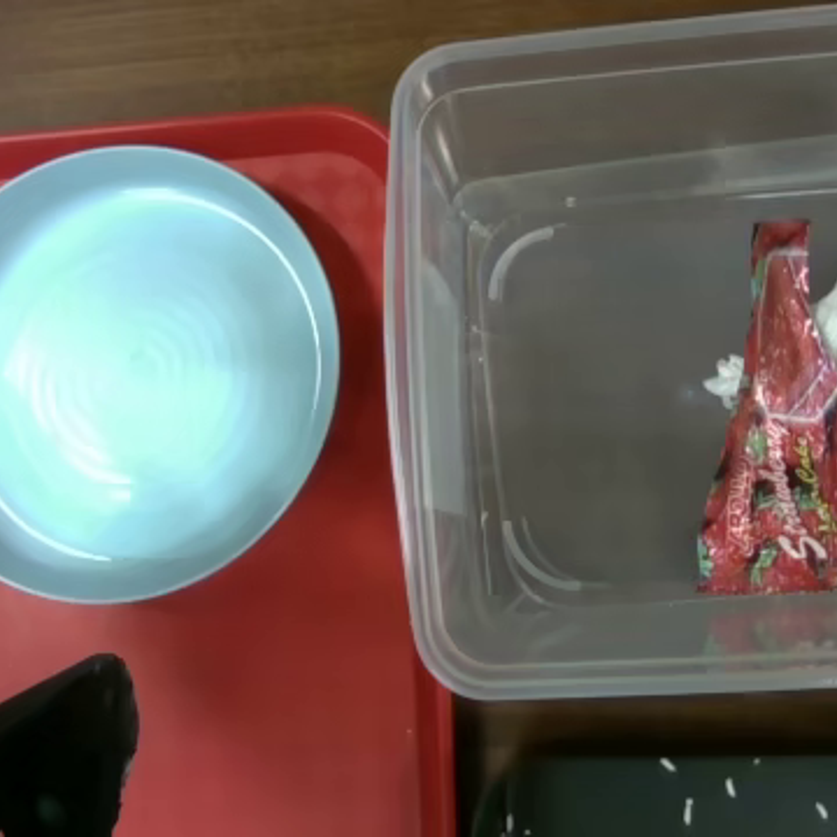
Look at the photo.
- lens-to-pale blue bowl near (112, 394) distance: 0.31 meters
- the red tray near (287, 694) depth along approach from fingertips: 0.15 meters
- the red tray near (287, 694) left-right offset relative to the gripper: Left 0.08 meters
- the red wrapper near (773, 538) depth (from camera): 0.27 meters
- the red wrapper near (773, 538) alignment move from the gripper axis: Right 0.10 meters and down 0.08 meters
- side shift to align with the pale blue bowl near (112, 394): Left 0.16 meters
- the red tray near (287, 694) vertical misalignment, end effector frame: Down 0.15 meters
